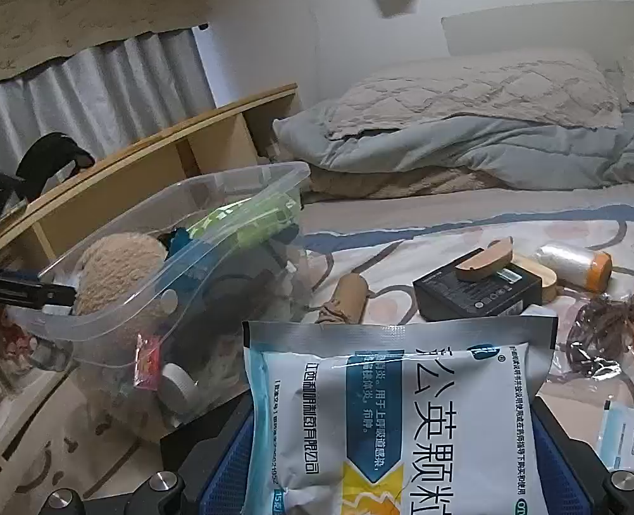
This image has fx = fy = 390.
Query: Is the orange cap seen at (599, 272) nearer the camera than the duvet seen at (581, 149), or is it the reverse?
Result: the orange cap
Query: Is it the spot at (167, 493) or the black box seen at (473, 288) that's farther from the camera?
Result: the black box seen at (473, 288)
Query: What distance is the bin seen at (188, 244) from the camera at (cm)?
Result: roughly 33.3 cm
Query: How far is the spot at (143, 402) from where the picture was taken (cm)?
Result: roughly 32.7 cm
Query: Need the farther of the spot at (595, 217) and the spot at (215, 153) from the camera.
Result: the spot at (215, 153)
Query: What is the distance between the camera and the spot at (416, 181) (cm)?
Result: roughly 82.5 cm
